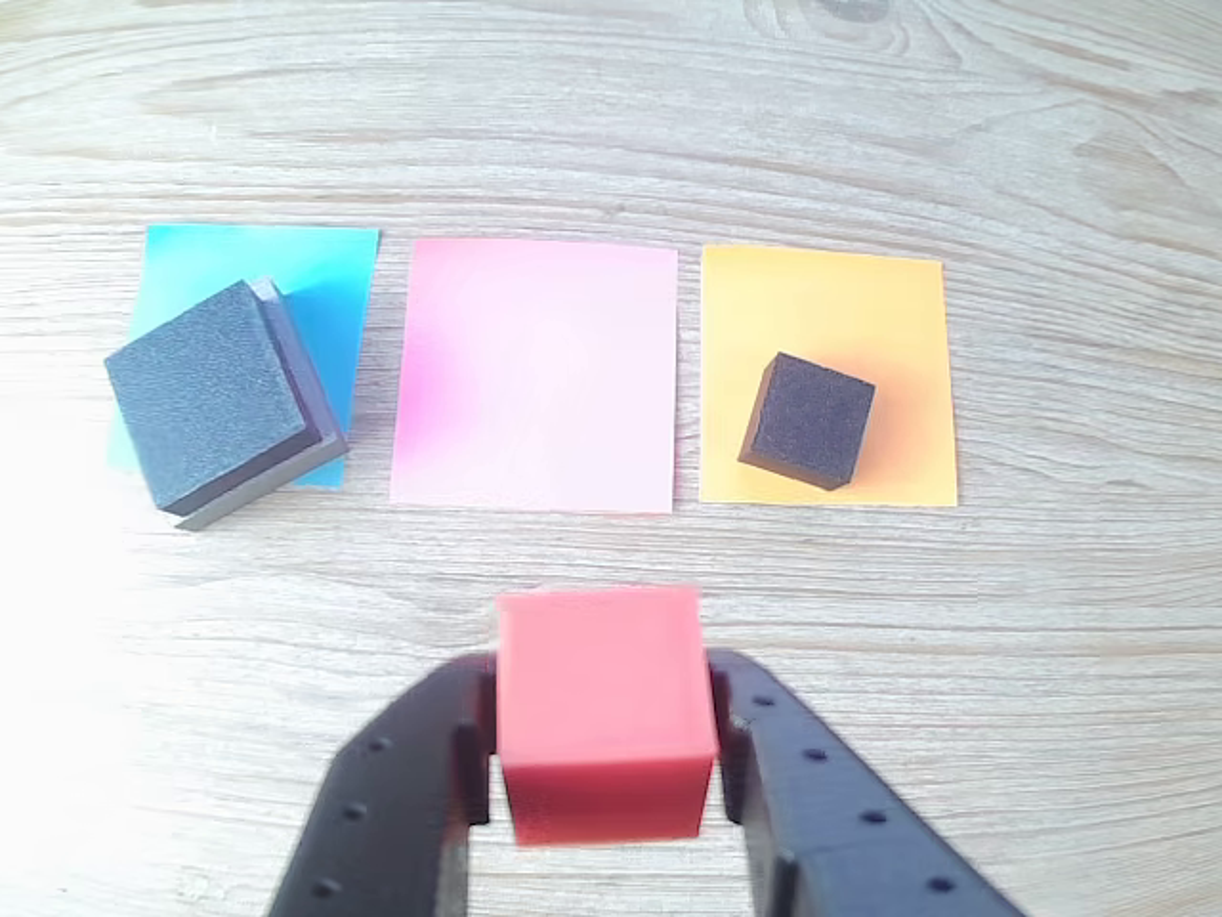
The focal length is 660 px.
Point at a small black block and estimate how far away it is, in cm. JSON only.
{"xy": [812, 409], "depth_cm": 32.3}
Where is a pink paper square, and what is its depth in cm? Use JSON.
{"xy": [489, 386], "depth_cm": 35.1}
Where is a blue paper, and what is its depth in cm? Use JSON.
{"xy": [319, 266], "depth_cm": 35.2}
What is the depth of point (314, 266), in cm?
35.2
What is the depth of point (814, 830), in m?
0.083
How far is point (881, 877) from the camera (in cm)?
7.5
